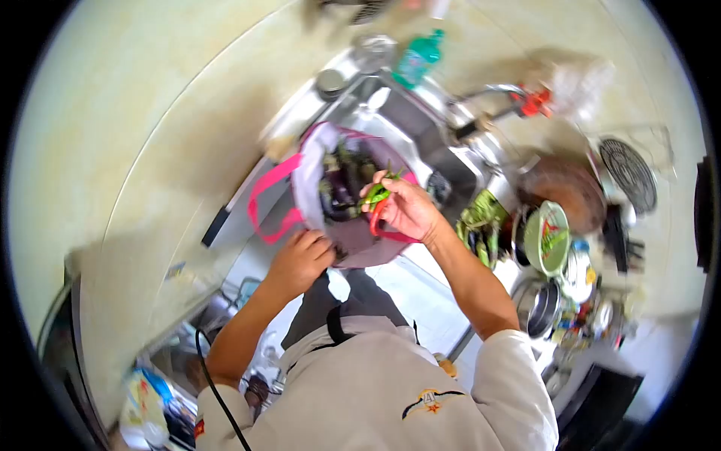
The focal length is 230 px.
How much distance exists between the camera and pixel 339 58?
655 mm

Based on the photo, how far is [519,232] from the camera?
2.365 feet

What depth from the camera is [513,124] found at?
584 mm

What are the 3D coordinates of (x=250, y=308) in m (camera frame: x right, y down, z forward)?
(-0.192, 0.165, 0.343)

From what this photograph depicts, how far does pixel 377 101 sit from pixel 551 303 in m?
1.148

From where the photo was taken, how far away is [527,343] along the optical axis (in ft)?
0.785

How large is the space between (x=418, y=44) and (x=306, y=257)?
0.634 m

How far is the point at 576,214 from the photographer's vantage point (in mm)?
552

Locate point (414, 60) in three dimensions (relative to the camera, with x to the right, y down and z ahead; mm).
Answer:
(163, -465, 580)

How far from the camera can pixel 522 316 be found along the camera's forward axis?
678mm

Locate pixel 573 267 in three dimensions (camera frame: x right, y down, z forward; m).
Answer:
(0.919, 0.234, 0.654)

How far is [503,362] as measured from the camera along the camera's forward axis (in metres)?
0.210

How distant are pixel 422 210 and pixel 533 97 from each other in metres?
0.436

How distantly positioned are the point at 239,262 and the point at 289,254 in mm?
1128

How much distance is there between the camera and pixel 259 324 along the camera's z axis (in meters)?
0.344

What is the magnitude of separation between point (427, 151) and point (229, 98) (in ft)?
2.524

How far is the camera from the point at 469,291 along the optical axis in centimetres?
34.2
